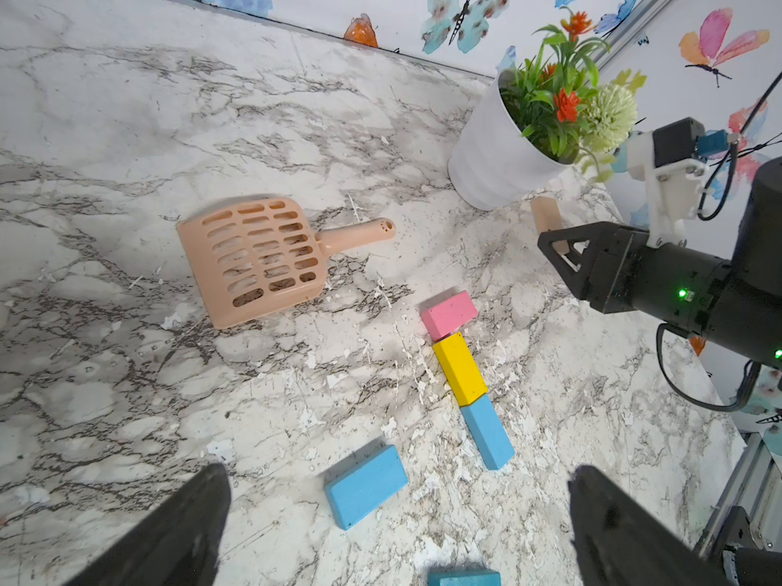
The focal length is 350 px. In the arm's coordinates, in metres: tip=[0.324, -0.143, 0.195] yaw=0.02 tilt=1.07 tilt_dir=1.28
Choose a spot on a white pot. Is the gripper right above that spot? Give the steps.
White pot: pixel (498, 167)
Going straight down, the gripper lands at: (265, 487)
Error right in the image ≈ 0.182 m
Error up in the image ≈ 0.288 m
Image right, in the arm's axes = (cos(yaw), sin(yaw)) = (cos(0.02), sin(0.02)) = (1.000, 0.020)
Image up, in the arm's axes = (-sin(yaw), cos(yaw)) = (-0.020, 1.000)
Move = error right × image right + error up × image up = 0.182 × (1.000, 0.020) + 0.288 × (-0.020, 1.000) = (0.176, 0.292) m
New position = tip + move = (0.324, -0.143) + (0.176, 0.292) = (0.500, 0.149) m
Distance to move = √(0.176² + 0.292²) = 0.341 m
Lined up (within 0.02 m)? 0.341 ≥ 0.02, so no
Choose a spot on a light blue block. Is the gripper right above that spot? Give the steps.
Light blue block: pixel (359, 491)
Going straight down, the gripper lands at: (265, 487)
Error right in the image ≈ 0.063 m
Error up in the image ≈ -0.002 m
Image right, in the arm's axes = (cos(yaw), sin(yaw)) = (cos(0.02), sin(0.02)) = (1.000, 0.020)
Image up, in the arm's axes = (-sin(yaw), cos(yaw)) = (-0.020, 1.000)
Move = error right × image right + error up × image up = 0.063 × (1.000, 0.020) + (-0.002) × (-0.020, 1.000) = (0.063, -0.001) m
New position = tip + move = (0.324, -0.143) + (0.063, -0.001) = (0.387, -0.144) m
Distance to move = √(0.063² + (-0.001)²) = 0.063 m
Lined up (within 0.02 m)? 0.063 ≥ 0.02, so no
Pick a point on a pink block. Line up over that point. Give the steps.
Pink block: pixel (446, 318)
Going straight down, the gripper lands at: (265, 487)
Error right in the image ≈ 0.146 m
Error up in the image ≈ 0.137 m
Image right, in the arm's axes = (cos(yaw), sin(yaw)) = (cos(0.02), sin(0.02)) = (1.000, 0.020)
Image up, in the arm's axes = (-sin(yaw), cos(yaw)) = (-0.020, 1.000)
Move = error right × image right + error up × image up = 0.146 × (1.000, 0.020) + 0.137 × (-0.020, 1.000) = (0.143, 0.140) m
New position = tip + move = (0.324, -0.143) + (0.143, 0.140) = (0.467, -0.003) m
Distance to move = √(0.143² + 0.140²) = 0.200 m
Lined up before the move (within 0.02 m)? 0.200 ≥ 0.02, so no
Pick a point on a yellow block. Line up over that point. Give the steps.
Yellow block: pixel (452, 353)
Going straight down, the gripper lands at: (265, 487)
Error right in the image ≈ 0.151 m
Error up in the image ≈ 0.105 m
Image right, in the arm's axes = (cos(yaw), sin(yaw)) = (cos(0.02), sin(0.02)) = (1.000, 0.020)
Image up, in the arm's axes = (-sin(yaw), cos(yaw)) = (-0.020, 1.000)
Move = error right × image right + error up × image up = 0.151 × (1.000, 0.020) + 0.105 × (-0.020, 1.000) = (0.149, 0.108) m
New position = tip + move = (0.324, -0.143) + (0.149, 0.108) = (0.473, -0.035) m
Distance to move = √(0.149² + 0.108²) = 0.184 m
Lined up before the move (within 0.02 m)? 0.184 ≥ 0.02, so no
